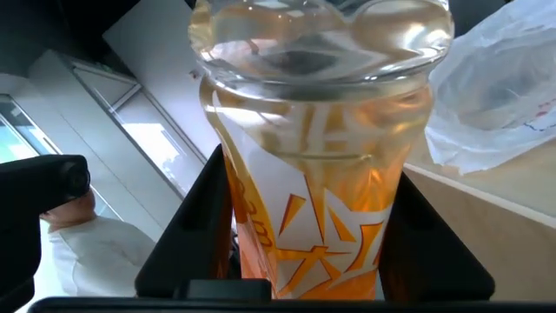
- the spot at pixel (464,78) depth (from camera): 0.54 m
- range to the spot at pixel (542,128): 0.36 m
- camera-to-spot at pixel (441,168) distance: 0.49 m
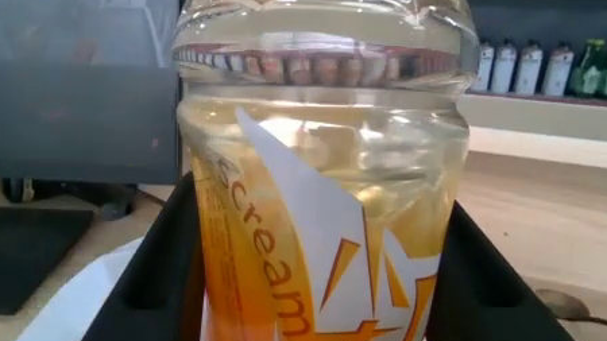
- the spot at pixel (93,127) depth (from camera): 0.37 m
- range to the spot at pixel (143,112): 0.37 m
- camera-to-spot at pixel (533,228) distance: 0.44 m
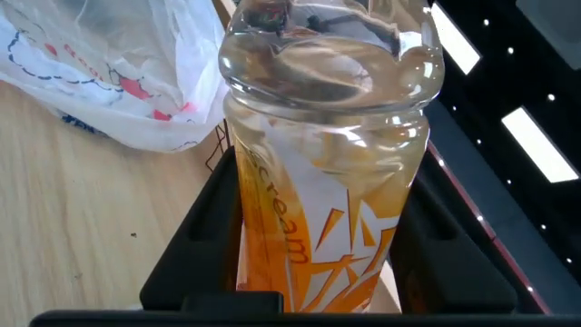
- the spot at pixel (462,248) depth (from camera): 0.08 m
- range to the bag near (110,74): 0.37 m
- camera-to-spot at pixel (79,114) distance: 0.24 m
